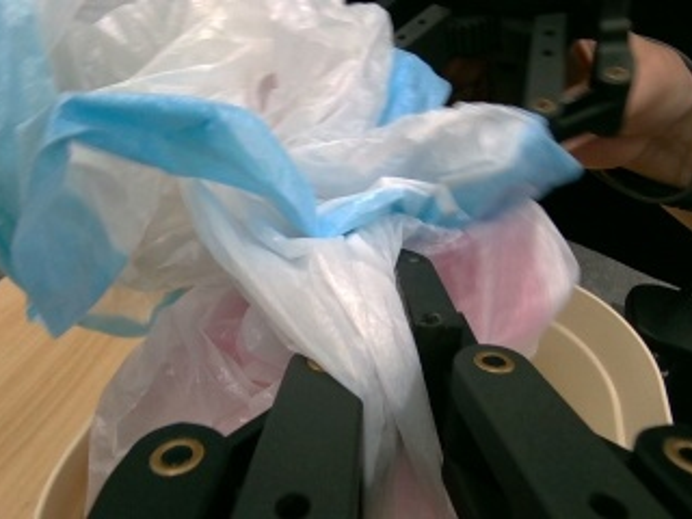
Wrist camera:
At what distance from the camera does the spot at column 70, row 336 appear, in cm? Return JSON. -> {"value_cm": 44.7}
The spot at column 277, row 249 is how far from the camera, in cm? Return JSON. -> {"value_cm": 8.2}
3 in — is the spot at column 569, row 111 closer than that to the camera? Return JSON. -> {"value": false}
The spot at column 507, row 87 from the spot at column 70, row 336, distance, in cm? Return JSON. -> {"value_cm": 44.4}
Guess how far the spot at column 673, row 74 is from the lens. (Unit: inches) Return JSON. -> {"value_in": 7.7}
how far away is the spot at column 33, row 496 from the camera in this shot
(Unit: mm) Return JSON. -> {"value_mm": 355}
